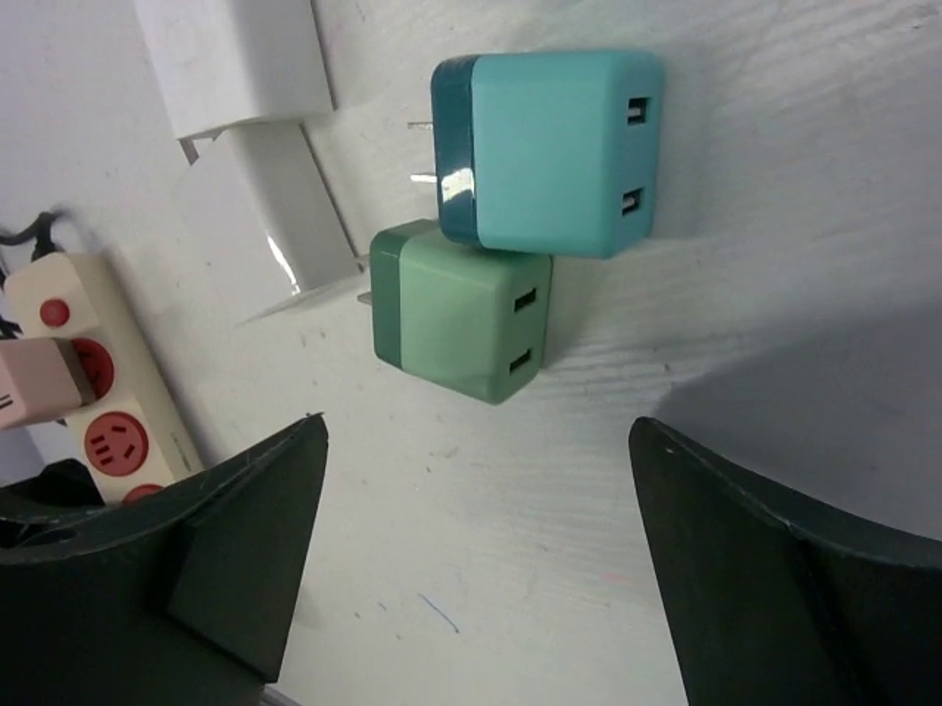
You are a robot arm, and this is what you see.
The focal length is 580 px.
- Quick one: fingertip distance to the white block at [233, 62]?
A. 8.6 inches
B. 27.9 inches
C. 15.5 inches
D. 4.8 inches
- D
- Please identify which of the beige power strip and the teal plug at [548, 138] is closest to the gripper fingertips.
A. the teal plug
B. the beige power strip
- A
